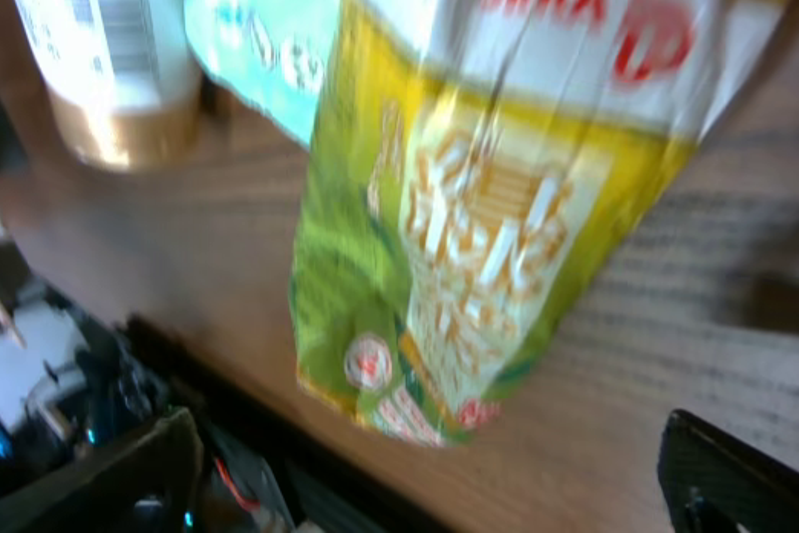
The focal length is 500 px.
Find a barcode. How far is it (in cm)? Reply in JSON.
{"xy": [123, 5], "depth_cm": 13.7}
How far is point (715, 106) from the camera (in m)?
0.063
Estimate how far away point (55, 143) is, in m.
0.352
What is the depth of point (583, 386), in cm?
14.1
